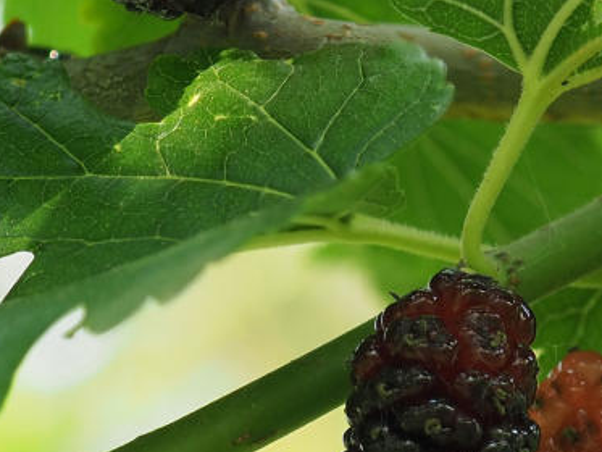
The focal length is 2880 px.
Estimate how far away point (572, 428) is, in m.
0.20
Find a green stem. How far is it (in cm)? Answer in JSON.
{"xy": [502, 168], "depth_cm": 19.2}
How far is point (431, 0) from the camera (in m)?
0.20
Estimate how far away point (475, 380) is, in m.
0.18
